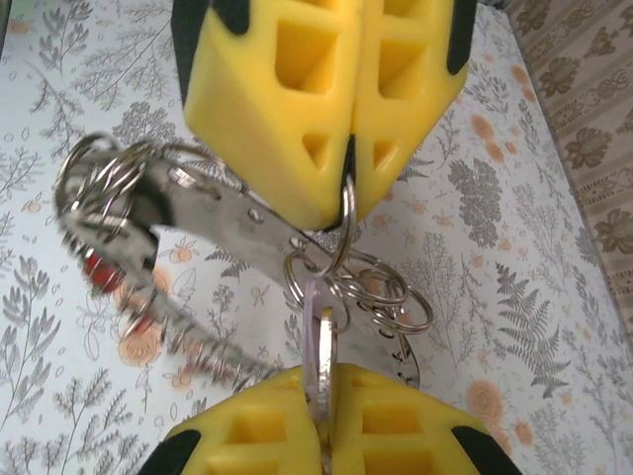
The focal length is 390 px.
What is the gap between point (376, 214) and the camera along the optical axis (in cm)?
41.6

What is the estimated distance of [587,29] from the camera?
61.1 cm

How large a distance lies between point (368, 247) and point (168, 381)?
0.719 feet

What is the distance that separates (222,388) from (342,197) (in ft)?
0.884

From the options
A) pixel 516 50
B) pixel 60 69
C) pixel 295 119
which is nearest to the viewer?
pixel 295 119

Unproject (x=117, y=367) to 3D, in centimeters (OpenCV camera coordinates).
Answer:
(-14.5, 9.3, 27.4)

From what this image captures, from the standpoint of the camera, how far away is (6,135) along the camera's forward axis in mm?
299

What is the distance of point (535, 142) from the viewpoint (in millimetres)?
589

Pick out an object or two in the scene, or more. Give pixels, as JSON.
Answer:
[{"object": "flat keyring", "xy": [324, 342]}]

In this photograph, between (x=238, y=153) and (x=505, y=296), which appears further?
(x=505, y=296)

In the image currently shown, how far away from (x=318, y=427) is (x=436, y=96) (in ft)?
0.209

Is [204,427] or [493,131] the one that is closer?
[204,427]

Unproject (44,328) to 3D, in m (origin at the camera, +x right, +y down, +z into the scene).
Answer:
(-0.191, 0.063, 0.265)

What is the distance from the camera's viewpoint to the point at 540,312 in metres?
0.464

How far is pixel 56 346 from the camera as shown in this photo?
0.866ft

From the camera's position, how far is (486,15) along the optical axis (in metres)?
0.670

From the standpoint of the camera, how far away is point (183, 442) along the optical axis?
0.198 feet

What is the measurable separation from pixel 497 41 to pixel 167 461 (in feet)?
2.533
